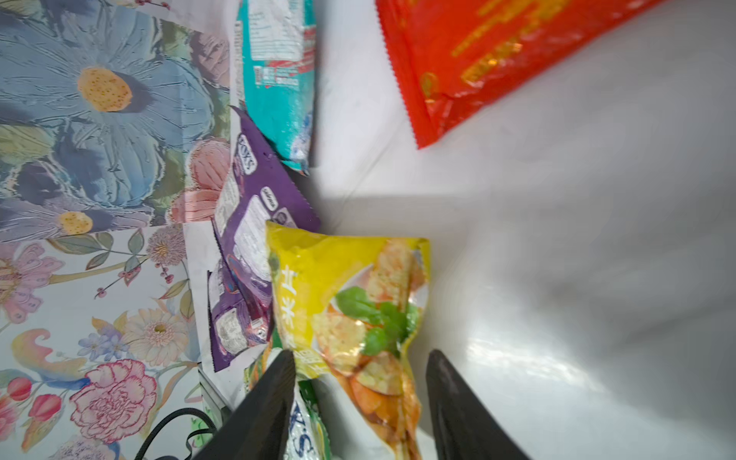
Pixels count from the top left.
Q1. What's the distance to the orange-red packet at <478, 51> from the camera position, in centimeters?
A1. 10.0 centimetres.

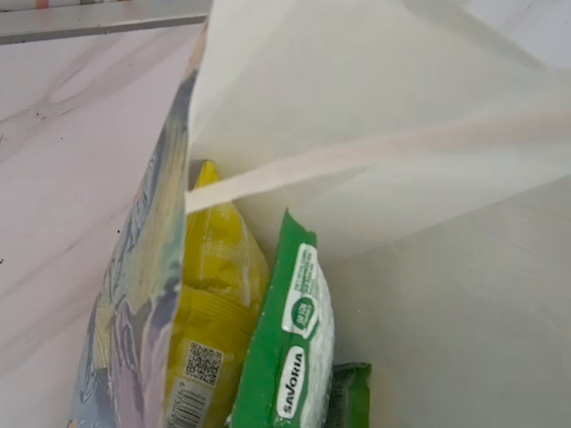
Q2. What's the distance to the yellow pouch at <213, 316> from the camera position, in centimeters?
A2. 18.1 centimetres.

